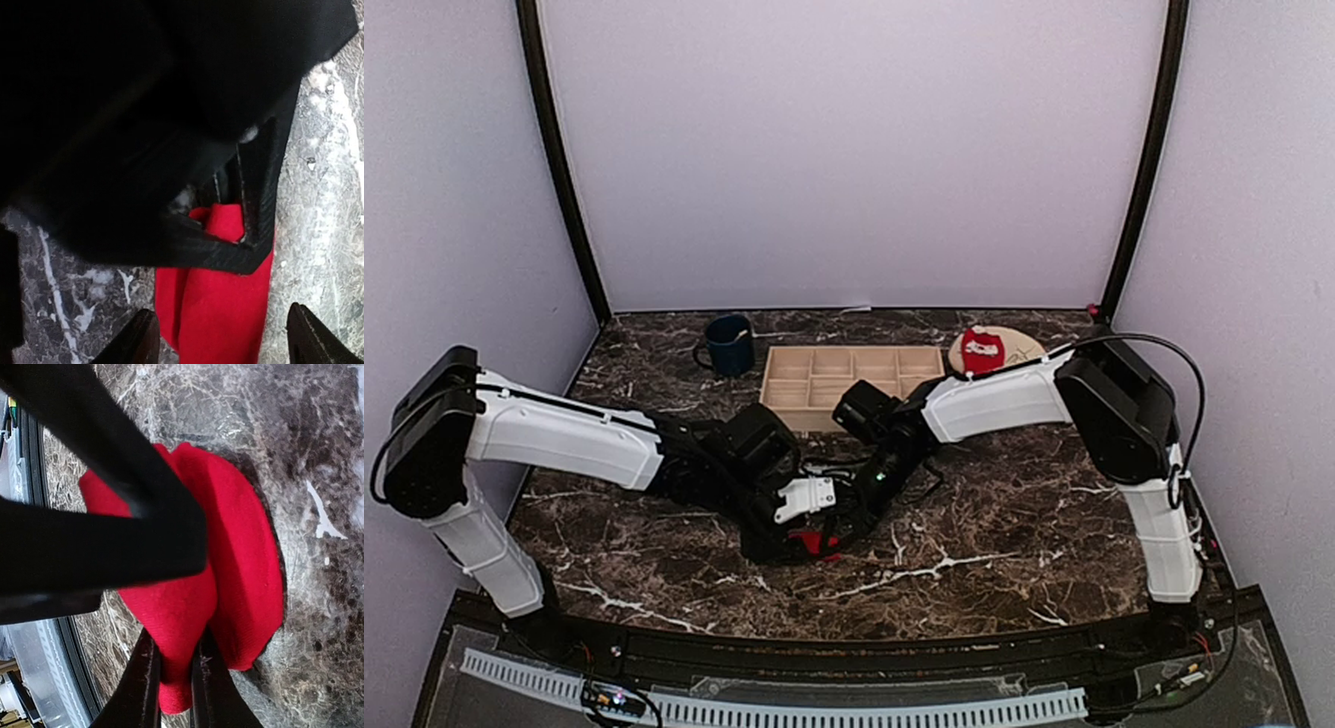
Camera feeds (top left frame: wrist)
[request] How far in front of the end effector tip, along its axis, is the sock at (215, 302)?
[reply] 0.007 m
